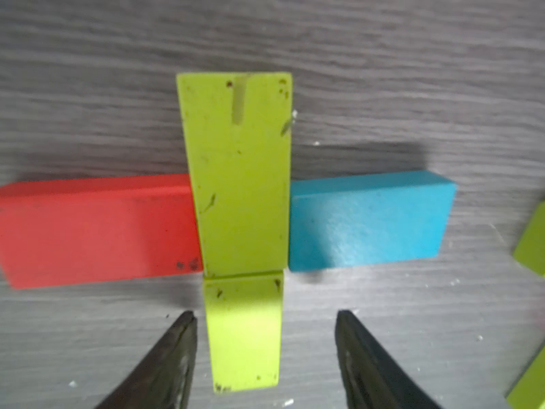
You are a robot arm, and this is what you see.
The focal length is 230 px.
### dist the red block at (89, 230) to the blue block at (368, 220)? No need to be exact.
Roughly 91 mm

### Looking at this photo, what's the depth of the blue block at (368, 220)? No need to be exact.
Roughly 82 mm

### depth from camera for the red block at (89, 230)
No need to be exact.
Roughly 67 mm

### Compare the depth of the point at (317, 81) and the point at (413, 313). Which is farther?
The point at (413, 313)

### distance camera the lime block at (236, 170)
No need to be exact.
Roughly 67 mm

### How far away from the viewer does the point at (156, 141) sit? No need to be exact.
Roughly 73 mm

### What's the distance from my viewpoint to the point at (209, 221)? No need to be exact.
Roughly 72 mm

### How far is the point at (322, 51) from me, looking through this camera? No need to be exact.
Roughly 70 mm

